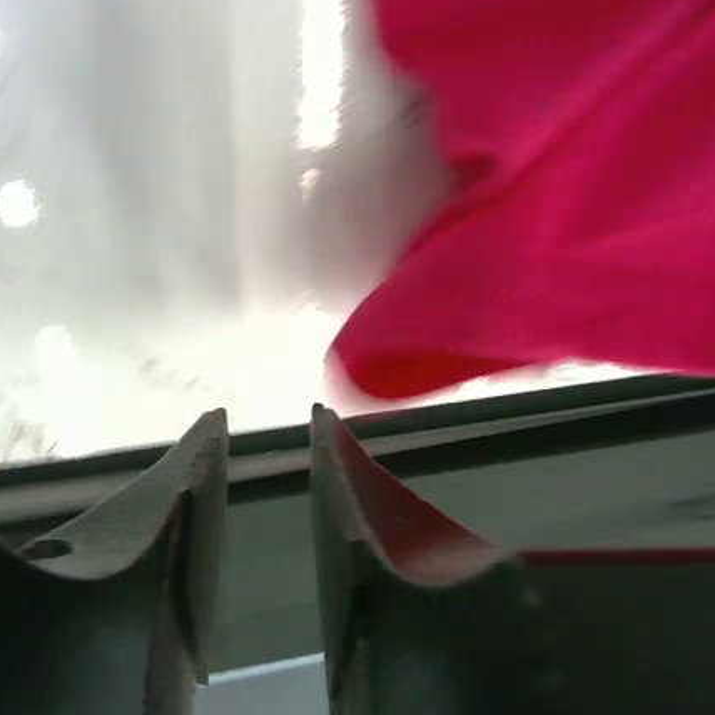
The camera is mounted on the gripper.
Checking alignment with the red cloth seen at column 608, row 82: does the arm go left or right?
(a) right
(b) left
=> (a) right
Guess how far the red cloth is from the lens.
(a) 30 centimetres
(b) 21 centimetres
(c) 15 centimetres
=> (c) 15 centimetres
